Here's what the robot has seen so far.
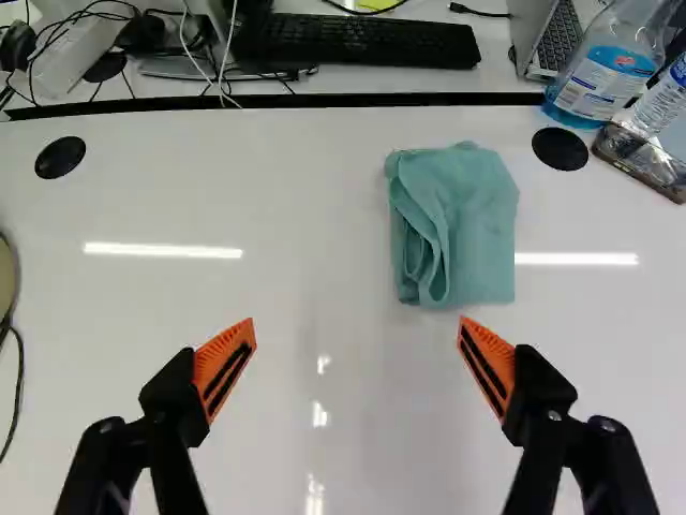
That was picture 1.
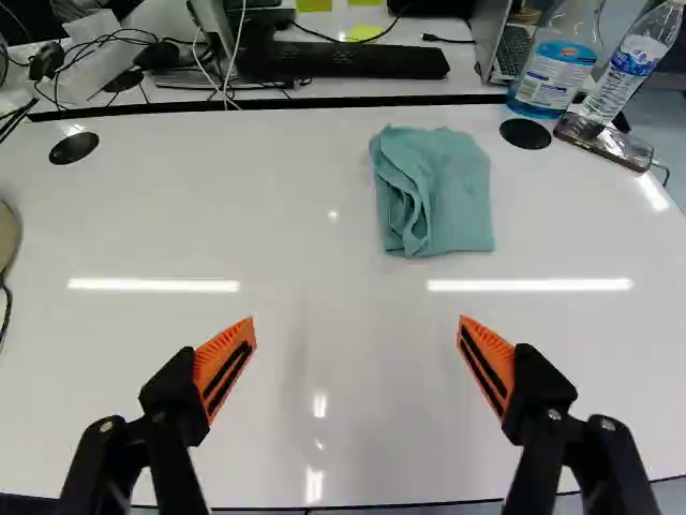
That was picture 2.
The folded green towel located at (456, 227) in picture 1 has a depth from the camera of thirty-four centimetres.
